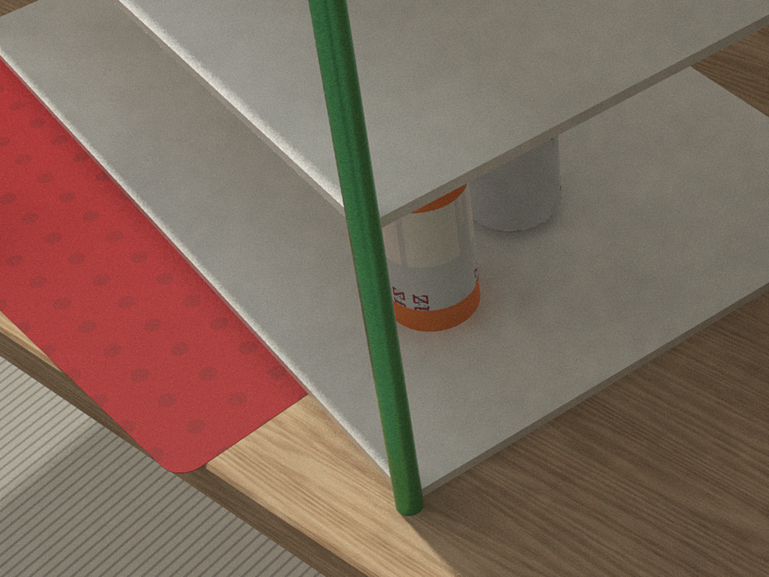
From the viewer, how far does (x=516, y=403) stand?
793mm

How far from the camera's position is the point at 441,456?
0.773 meters

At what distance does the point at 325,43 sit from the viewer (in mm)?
579

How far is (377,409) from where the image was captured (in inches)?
31.49

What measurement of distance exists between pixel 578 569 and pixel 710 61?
0.381 m

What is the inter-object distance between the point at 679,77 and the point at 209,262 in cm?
29.8

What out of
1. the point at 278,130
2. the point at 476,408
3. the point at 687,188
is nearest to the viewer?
the point at 278,130

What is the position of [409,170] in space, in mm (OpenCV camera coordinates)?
(10, -48, 667)

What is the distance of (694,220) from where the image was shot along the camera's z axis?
87.3 centimetres

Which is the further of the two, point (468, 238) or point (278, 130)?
point (468, 238)

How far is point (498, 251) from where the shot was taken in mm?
873

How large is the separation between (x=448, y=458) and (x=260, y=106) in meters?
0.189

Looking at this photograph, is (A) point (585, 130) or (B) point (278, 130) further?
(A) point (585, 130)

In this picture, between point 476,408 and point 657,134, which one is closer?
point 476,408

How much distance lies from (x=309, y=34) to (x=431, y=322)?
0.548 ft

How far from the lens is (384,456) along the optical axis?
777mm

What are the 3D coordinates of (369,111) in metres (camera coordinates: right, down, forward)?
(-0.007, -0.075, 0.699)

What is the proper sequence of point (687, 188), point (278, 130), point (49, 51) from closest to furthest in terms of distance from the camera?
1. point (278, 130)
2. point (687, 188)
3. point (49, 51)

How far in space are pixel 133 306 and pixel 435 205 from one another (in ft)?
0.641

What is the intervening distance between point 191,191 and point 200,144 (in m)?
0.043

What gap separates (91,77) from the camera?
1.035 meters

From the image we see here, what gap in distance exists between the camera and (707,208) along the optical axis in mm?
879

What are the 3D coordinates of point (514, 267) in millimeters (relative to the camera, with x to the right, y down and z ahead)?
(68, -11, 863)
